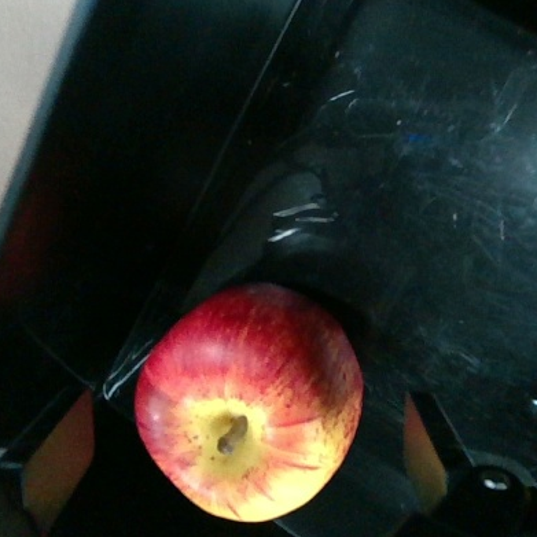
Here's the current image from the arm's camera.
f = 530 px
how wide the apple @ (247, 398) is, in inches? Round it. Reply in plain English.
The apple @ (247, 398) is approximately 3 inches in width.
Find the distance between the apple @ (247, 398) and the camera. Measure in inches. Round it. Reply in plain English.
The distance between the lens and the apple @ (247, 398) is 6 inches.
